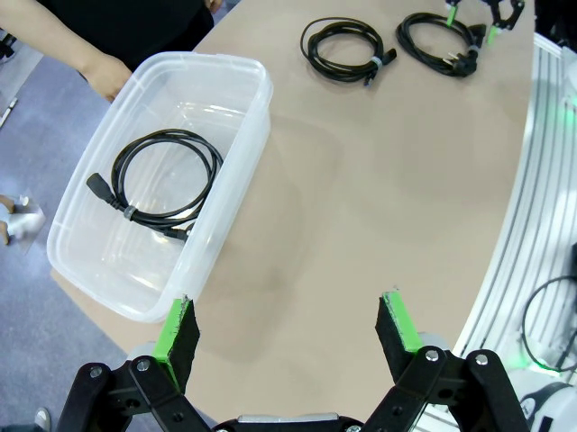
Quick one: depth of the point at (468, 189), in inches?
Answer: Around 16 inches.
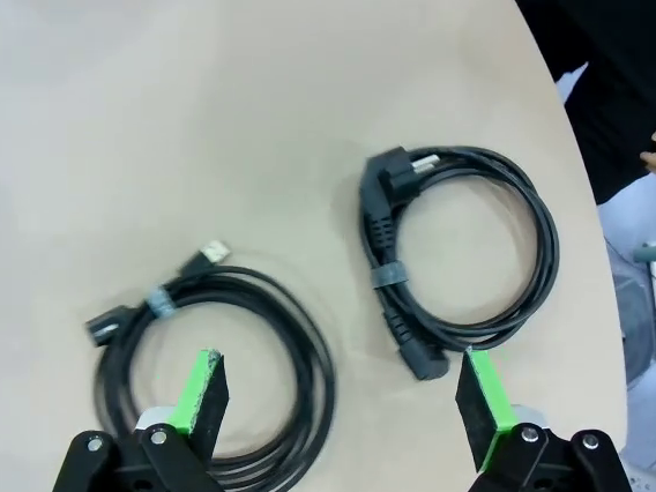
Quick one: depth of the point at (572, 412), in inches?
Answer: Around 11 inches.
